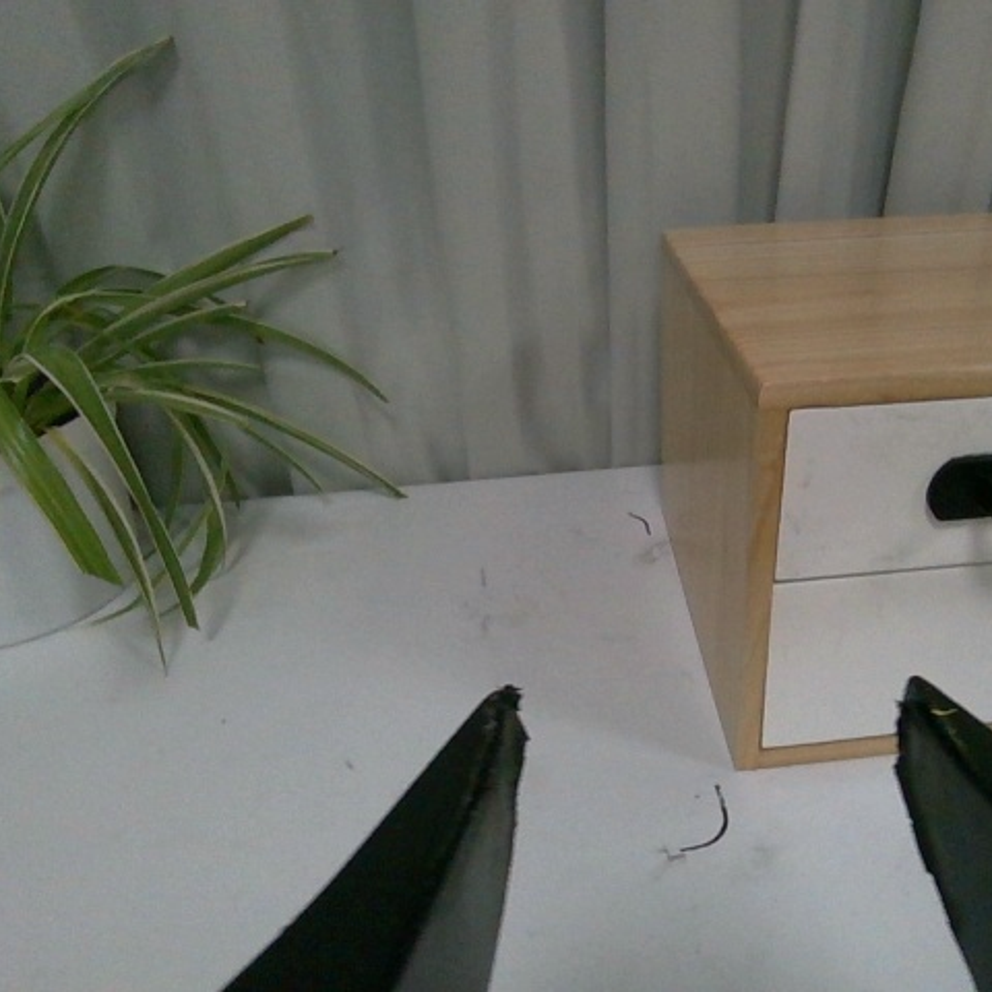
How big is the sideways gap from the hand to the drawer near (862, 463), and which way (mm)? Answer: 89 mm right
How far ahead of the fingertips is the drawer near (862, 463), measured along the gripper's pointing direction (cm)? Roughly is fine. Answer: 21 cm
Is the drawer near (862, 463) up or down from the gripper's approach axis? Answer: down
